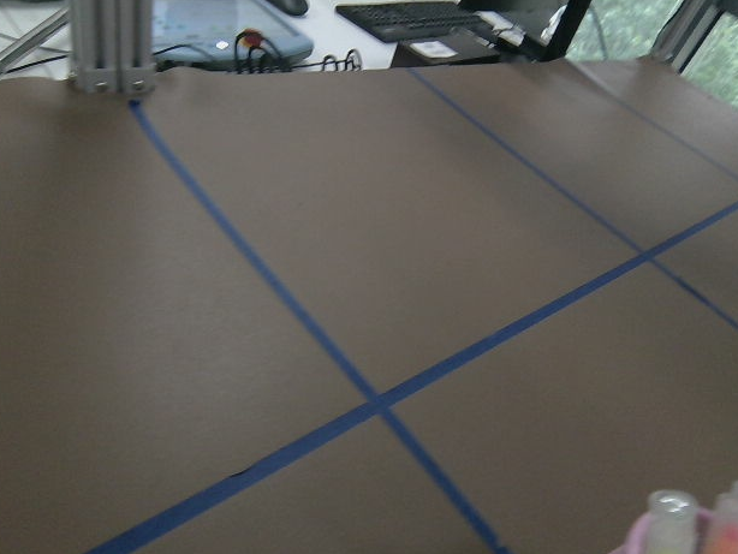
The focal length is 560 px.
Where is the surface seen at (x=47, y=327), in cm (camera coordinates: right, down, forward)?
(-20.4, 3.2, 35.2)

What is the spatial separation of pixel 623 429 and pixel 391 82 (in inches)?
26.37

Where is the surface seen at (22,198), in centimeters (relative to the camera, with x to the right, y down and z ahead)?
(-27.1, -6.1, 43.4)

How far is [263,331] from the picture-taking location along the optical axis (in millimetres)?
414

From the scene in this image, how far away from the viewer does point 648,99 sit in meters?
1.084

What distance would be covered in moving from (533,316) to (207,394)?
1.089 ft

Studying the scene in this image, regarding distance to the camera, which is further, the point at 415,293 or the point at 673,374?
the point at 673,374

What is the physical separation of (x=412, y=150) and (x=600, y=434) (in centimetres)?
44.1

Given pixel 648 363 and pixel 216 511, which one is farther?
pixel 648 363

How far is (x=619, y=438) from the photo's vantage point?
45.7 cm

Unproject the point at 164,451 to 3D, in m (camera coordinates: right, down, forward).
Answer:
(-0.116, 0.099, 0.316)

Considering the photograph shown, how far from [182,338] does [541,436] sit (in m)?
0.277

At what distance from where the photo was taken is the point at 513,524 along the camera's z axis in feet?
1.174

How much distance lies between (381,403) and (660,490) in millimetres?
228

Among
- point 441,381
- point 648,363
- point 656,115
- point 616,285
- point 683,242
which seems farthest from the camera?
point 656,115

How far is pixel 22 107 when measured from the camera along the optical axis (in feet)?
1.698

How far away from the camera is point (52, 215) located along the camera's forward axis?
0.430 metres

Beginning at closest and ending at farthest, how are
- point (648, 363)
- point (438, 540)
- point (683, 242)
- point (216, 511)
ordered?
1. point (216, 511)
2. point (438, 540)
3. point (648, 363)
4. point (683, 242)

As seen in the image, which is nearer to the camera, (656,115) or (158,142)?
(158,142)

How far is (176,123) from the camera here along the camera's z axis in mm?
595

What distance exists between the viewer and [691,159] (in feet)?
3.014

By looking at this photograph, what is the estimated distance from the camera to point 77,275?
394mm

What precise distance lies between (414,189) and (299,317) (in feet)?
0.940
